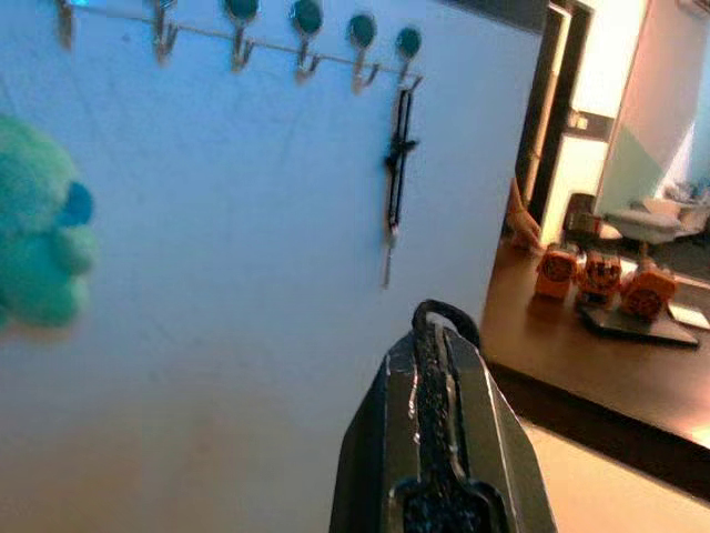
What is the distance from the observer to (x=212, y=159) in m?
0.245

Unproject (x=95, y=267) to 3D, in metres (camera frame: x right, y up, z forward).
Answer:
(-0.126, -0.001, 0.215)

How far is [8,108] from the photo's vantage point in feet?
0.590

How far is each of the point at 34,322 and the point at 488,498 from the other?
20.9cm

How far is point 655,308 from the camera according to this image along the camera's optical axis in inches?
31.72

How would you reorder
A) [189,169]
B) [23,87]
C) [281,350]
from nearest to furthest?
[23,87]
[189,169]
[281,350]

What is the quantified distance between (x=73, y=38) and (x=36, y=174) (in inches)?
2.40

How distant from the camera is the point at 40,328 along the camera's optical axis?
204 millimetres

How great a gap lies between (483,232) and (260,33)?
0.297 metres

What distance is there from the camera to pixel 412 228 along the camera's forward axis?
1.237 feet

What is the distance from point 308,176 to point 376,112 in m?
0.070

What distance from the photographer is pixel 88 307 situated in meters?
0.216

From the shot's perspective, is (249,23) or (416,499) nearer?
(416,499)

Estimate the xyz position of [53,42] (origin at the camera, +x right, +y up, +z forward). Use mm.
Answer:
(-126, 91, 186)

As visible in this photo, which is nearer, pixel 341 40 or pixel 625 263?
pixel 341 40

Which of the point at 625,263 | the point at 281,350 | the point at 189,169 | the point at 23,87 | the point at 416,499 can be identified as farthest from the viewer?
the point at 625,263

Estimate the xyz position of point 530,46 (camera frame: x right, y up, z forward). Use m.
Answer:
(0.162, 0.208, 0.430)

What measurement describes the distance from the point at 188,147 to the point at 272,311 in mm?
118

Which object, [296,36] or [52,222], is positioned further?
[296,36]

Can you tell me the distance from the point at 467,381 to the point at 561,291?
836 mm

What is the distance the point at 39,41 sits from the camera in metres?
0.182

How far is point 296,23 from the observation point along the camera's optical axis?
0.848ft

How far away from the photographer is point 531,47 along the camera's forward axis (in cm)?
43.2
